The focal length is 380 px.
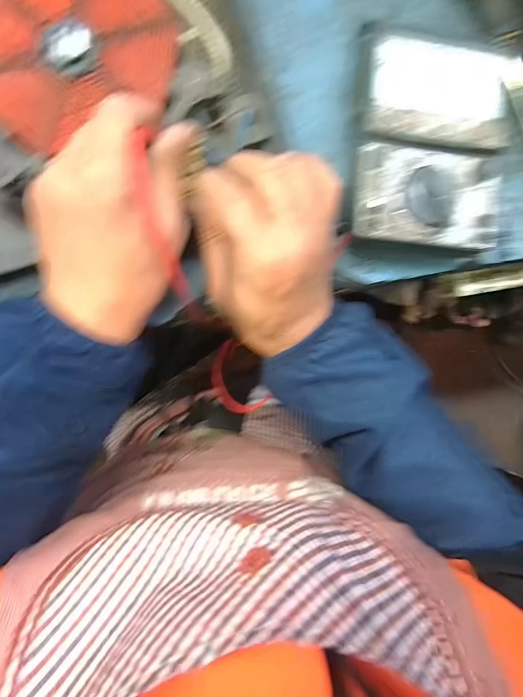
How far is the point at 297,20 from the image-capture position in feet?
1.066

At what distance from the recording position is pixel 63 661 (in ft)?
0.547

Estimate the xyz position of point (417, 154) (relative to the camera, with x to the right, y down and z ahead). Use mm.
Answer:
(120, -151, 292)

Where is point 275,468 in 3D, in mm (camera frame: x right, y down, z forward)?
(12, 101, 324)

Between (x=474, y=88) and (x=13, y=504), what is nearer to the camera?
(x=13, y=504)

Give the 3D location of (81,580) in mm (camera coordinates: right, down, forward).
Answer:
(-90, 116, 194)

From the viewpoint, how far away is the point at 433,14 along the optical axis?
33.1 cm

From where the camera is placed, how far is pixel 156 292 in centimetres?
23.5

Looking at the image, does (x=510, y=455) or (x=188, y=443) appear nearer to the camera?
(x=188, y=443)

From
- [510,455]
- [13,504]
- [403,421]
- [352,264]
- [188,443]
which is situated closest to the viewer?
[13,504]

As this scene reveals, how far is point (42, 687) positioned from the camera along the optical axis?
6.28 inches

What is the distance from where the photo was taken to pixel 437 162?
29.2cm

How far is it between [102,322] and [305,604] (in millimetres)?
178

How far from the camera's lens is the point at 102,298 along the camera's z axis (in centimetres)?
21.9

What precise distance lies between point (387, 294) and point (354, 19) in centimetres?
59.2

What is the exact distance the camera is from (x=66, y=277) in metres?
0.218

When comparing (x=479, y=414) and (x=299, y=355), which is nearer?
(x=299, y=355)

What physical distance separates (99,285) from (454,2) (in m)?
0.393

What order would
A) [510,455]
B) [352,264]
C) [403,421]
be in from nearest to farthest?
[403,421], [352,264], [510,455]

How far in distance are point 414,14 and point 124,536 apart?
46.6 centimetres

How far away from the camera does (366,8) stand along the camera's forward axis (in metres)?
0.331

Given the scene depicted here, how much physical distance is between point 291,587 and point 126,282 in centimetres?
17.3

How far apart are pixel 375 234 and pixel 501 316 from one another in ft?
3.443
